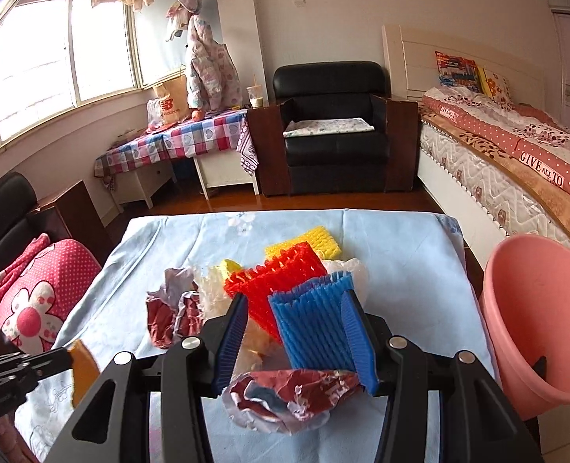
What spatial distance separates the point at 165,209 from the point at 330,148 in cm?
120.4

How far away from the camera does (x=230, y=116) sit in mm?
1222

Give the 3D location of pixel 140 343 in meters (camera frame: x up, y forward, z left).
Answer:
(-0.122, 0.211, 0.160)

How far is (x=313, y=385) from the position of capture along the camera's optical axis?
0.422 feet

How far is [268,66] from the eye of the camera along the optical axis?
1.585 m

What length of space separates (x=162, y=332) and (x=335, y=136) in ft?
3.949

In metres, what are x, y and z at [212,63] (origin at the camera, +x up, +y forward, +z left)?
(1.153, 1.317, 0.510)

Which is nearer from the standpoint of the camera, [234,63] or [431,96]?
[431,96]

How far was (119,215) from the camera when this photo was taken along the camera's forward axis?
168.9 cm

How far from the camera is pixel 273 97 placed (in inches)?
65.24

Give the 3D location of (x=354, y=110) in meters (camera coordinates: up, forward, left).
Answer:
(0.829, 1.455, -0.468)

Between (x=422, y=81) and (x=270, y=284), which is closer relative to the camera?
(x=270, y=284)

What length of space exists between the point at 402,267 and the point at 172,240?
327 millimetres

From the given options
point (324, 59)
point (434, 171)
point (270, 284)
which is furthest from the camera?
point (324, 59)

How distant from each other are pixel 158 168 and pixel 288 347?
6.563 ft

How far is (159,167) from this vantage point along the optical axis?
5.768 feet

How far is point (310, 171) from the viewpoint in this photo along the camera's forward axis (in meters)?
1.303

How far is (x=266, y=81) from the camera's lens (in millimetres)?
1627

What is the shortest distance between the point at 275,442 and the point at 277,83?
184.6 centimetres

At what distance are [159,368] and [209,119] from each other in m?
1.460

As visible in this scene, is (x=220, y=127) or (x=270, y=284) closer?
(x=270, y=284)

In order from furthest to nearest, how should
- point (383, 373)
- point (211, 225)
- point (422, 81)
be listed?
1. point (422, 81)
2. point (211, 225)
3. point (383, 373)

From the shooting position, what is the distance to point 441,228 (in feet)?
0.851
